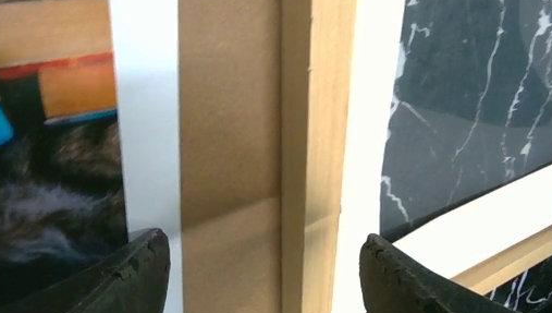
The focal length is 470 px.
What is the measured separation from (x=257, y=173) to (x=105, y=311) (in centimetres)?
7.6

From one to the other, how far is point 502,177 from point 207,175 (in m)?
0.173

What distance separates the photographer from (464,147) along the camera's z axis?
0.217m

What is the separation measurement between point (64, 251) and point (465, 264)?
0.214 metres

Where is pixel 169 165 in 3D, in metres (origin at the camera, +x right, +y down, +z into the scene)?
(-0.031, 0.003, 0.137)

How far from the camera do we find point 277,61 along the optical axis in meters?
0.141

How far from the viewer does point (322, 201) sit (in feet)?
0.518

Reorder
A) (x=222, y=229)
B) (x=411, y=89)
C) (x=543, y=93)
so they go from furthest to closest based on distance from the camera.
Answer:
(x=543, y=93) → (x=411, y=89) → (x=222, y=229)

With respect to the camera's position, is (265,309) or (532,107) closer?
(265,309)

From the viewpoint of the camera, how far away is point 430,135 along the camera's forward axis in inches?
7.87

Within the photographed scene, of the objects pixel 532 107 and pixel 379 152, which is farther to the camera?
pixel 532 107

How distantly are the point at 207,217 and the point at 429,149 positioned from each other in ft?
0.342

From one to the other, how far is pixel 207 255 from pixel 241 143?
0.043m

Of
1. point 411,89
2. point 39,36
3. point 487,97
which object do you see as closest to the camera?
point 39,36

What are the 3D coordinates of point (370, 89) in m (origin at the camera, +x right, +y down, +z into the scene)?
(0.033, -0.023, 0.167)

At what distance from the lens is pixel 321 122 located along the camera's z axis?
0.142m

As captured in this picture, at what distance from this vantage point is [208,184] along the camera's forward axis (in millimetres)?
148

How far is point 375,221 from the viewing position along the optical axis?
0.203 metres

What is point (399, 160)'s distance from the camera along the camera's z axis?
0.644 feet

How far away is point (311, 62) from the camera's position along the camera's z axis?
5.13 inches

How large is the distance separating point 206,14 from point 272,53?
24mm

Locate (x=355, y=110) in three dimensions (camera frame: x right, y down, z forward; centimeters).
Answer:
(2.8, -1.6, 16.7)

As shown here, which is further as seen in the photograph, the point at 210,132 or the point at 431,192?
the point at 431,192
